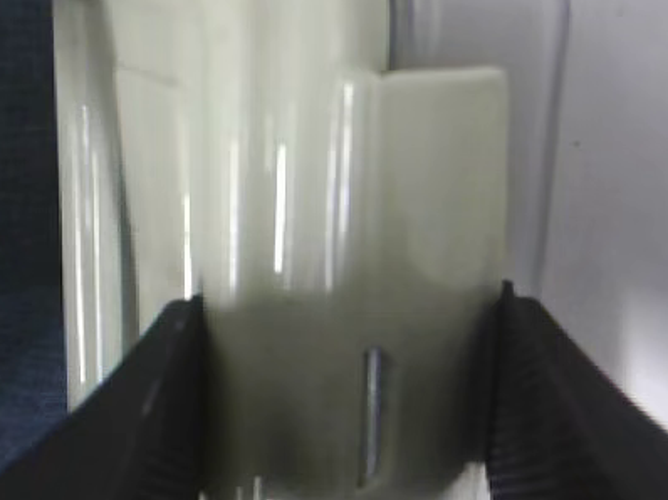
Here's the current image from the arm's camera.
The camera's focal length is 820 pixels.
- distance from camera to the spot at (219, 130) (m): 0.103
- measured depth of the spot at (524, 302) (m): 0.110
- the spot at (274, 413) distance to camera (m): 0.107
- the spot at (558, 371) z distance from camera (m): 0.092
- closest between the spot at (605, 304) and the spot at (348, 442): spot at (348, 442)
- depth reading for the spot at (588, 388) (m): 0.090
